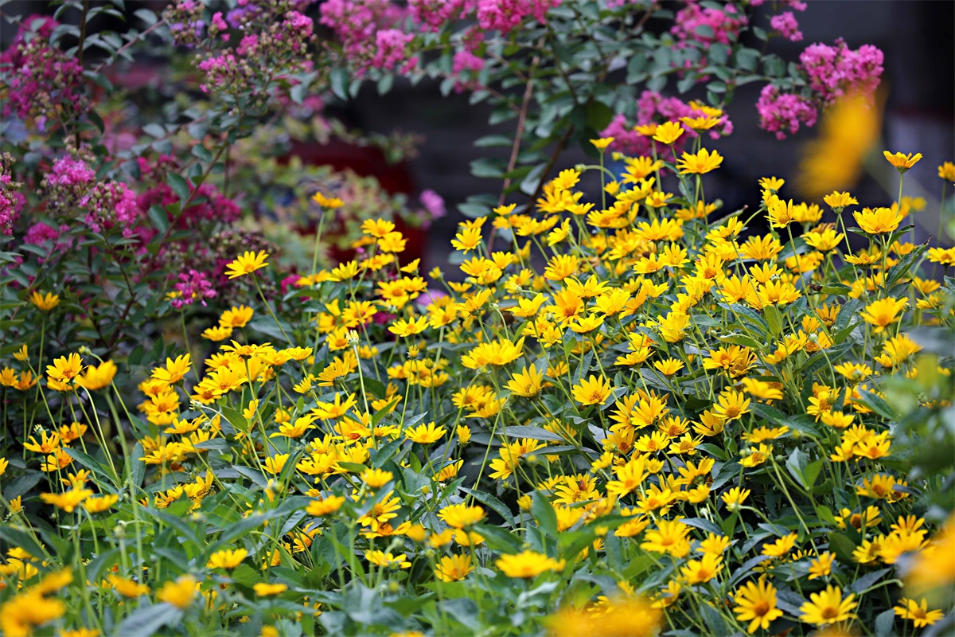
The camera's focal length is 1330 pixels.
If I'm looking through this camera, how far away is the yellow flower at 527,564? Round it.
44 inches
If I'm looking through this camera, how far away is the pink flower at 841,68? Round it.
66 inches
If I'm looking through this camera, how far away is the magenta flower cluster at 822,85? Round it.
67 inches
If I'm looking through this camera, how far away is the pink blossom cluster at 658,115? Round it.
75 inches
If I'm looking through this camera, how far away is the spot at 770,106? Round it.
67 inches
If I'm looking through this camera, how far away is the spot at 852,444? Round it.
48 inches
